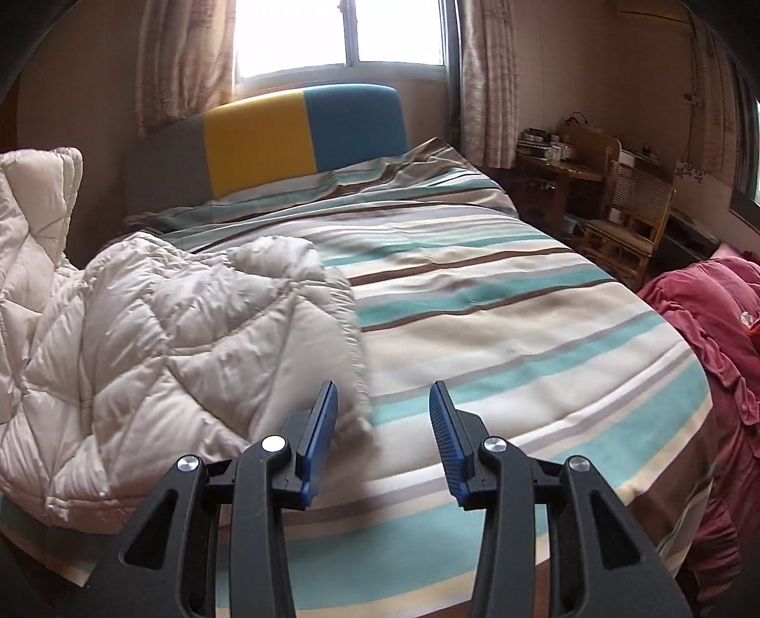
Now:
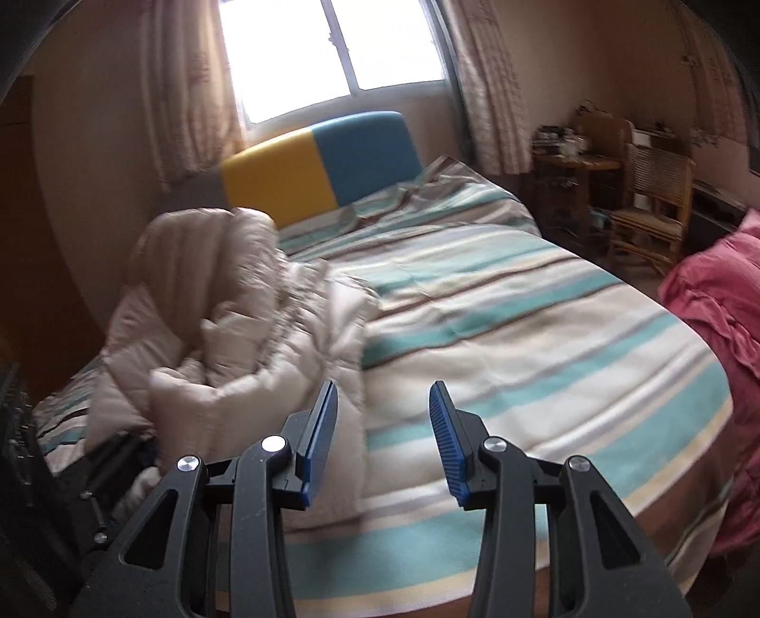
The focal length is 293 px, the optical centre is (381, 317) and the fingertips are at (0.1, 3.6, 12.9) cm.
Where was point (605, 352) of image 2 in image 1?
[611, 336]
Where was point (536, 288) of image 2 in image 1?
[542, 271]
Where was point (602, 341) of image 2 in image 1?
[608, 327]
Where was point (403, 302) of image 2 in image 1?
[410, 266]
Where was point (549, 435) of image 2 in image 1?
[576, 404]
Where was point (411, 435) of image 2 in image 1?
[419, 409]
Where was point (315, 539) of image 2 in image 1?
[315, 532]
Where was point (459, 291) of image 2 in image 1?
[466, 262]
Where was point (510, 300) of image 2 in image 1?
[520, 277]
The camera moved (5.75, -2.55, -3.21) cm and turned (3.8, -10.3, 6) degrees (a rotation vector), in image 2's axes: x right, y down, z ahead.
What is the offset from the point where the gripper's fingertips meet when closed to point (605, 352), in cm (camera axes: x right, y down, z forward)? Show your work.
Match in image 1: (611, 336)
Lens distortion: too large to triangulate
Depth ≈ 20.6 cm
Right of the camera ≈ 20.3 cm
Down from the camera ≈ 3.1 cm
Offset = (right, down, depth) − fingertips = (20.3, 3.1, 20.6) − (0.1, 3.6, 12.9) = (20.2, -0.5, 7.7) cm
Would the fingertips close on that exact spot? no
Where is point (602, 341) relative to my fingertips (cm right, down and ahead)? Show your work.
Match in image 1: (608, 327)
Lens distortion: too large to triangulate
Depth ≈ 21.7 cm
Right of the camera ≈ 20.8 cm
Down from the camera ≈ 2.3 cm
Offset = (right, down, depth) − fingertips = (20.8, 2.3, 21.7) − (0.1, 3.6, 12.9) = (20.7, -1.3, 8.8) cm
Would the fingertips close on that exact spot? no
